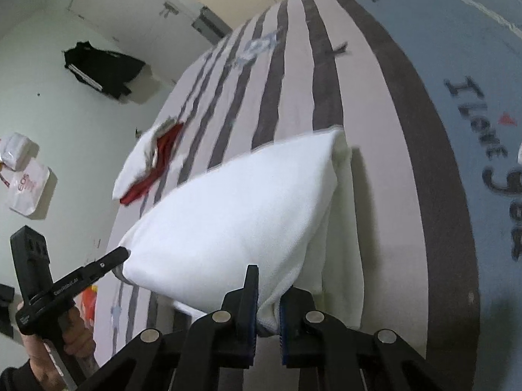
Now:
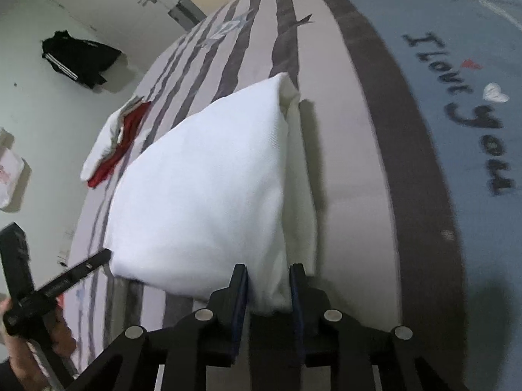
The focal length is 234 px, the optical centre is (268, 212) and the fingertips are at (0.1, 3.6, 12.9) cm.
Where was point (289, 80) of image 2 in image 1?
[342, 136]
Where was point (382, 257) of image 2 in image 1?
[417, 316]
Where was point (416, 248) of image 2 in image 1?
[444, 308]
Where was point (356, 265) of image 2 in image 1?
[395, 320]
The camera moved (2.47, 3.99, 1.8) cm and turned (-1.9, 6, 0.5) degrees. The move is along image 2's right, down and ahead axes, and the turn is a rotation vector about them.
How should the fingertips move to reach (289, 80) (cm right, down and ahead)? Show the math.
Same point in image 1: (342, 136)
Lens distortion: too large to triangulate
Depth ≈ 17.9 cm
Right of the camera ≈ 1.8 cm
Down from the camera ≈ -11.4 cm
From the fingertips = (right, down, depth) - fingertips = (1.8, -11.4, 17.9) - (0.1, 3.6, 12.9) = (1.7, -15.0, 5.0) cm
Would the fingertips close on that exact spot? no
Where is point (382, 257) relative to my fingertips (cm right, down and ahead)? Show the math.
Same point in image 1: (417, 316)
Lens distortion: too large to triangulate
Depth ≈ 12.3 cm
Right of the camera ≈ 6.7 cm
Down from the camera ≈ 2.6 cm
From the fingertips = (right, down, depth) - fingertips = (6.7, 2.6, 12.3) - (0.1, 3.6, 12.9) = (6.6, -1.0, -0.6) cm
Would the fingertips close on that exact spot? no
